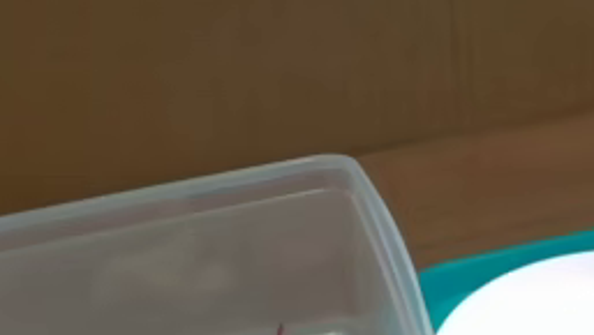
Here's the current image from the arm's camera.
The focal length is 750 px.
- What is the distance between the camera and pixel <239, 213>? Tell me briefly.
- Its depth is about 35.6 centimeters.
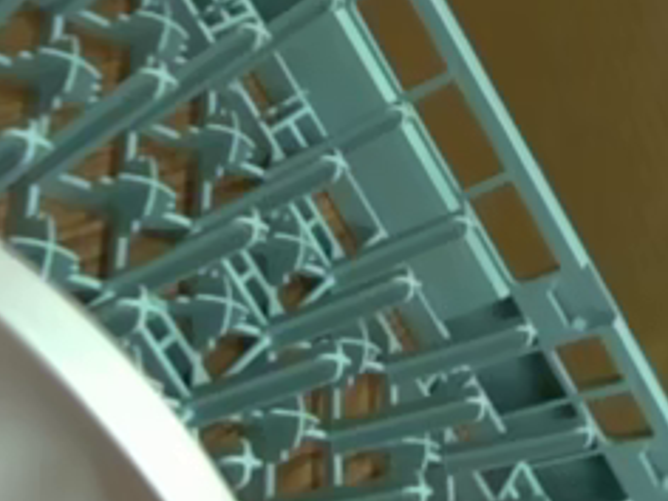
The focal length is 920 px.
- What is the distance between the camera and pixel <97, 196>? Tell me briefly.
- Its depth is about 31.7 centimeters.
